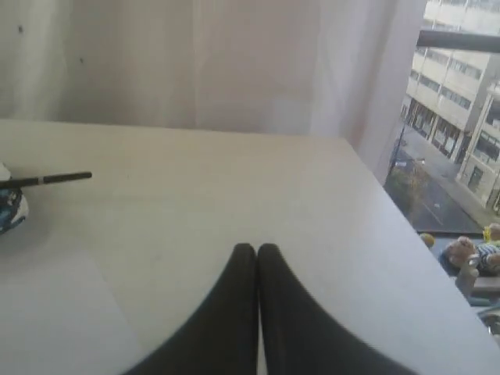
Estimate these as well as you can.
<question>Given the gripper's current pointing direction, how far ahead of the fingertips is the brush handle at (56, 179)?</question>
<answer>About 34.2 cm.</answer>
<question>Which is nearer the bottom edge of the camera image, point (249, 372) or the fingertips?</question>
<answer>Point (249, 372).</answer>
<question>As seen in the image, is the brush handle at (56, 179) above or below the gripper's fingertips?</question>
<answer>Above.</answer>
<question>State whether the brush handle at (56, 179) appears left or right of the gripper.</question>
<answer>Left.</answer>
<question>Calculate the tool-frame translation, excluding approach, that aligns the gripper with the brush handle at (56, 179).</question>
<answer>Left: 23.2 cm; down: 10.1 cm.</answer>
